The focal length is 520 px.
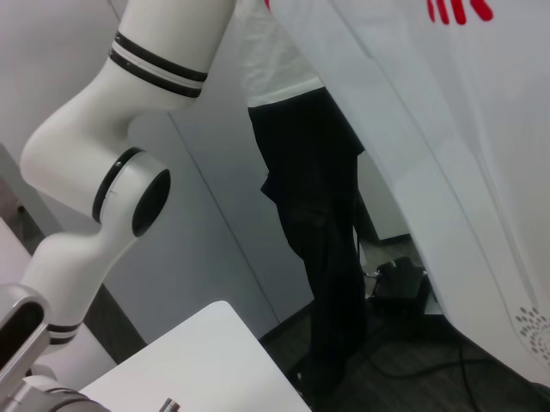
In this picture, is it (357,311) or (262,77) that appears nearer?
(262,77)

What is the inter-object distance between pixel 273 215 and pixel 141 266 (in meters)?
0.446

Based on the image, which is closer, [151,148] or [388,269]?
[151,148]

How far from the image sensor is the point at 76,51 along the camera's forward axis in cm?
127.4

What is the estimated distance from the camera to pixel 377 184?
2040 mm

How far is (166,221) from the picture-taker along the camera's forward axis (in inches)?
58.70

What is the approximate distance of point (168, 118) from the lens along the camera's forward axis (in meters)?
1.421

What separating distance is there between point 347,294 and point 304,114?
0.484m

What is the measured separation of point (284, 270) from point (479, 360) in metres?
0.649

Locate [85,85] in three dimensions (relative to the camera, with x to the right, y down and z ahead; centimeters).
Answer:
(-45.4, -30.4, 130.3)

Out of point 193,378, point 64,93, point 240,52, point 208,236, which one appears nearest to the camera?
point 193,378

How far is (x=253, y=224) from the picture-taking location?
65.12 inches

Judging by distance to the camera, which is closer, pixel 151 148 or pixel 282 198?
pixel 282 198

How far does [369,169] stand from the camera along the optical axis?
6.604ft

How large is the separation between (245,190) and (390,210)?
746 millimetres

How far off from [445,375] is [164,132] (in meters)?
1.050

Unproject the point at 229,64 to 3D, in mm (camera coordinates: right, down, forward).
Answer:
(-111, -406, 1481)

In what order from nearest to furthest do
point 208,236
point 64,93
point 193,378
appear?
point 193,378 < point 64,93 < point 208,236

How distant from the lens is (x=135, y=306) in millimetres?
1509

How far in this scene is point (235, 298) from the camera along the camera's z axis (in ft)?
5.594

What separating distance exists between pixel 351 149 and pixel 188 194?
1.821 ft

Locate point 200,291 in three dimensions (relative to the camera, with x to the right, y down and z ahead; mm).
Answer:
(-212, 257, 1616)

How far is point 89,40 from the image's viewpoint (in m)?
1.284
